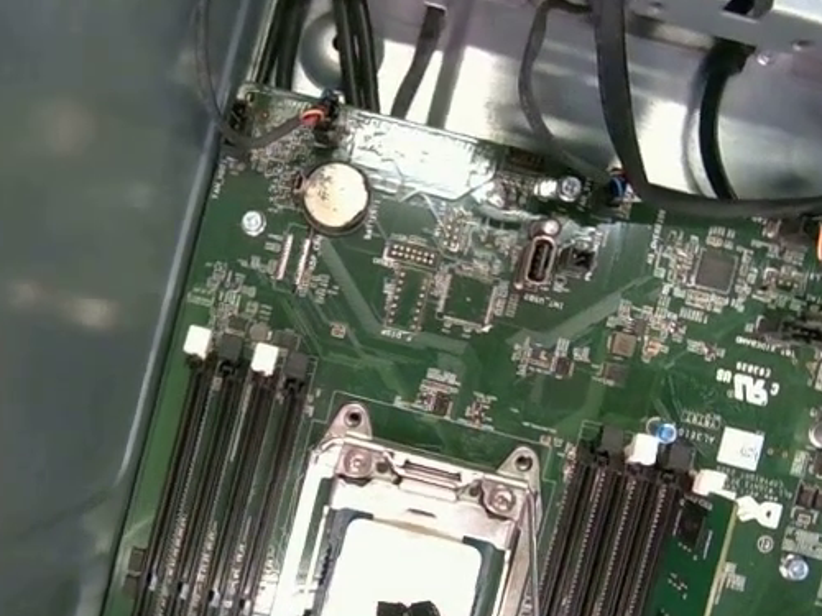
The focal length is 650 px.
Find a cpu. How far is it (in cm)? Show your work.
Pixel: (397, 579)
Opposite edges: (332, 574), (471, 611)
Apparent size = sqrt((471 - 332)^2 + (611 - 574)^2) = 144 px
Actual size ≈ 4.4 cm
Depth = focal length * actual size / apparent size = 650 * 4.4 / 144 = 19.9 cm
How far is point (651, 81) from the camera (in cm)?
21.9
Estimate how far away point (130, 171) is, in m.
0.156
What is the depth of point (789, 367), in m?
0.206
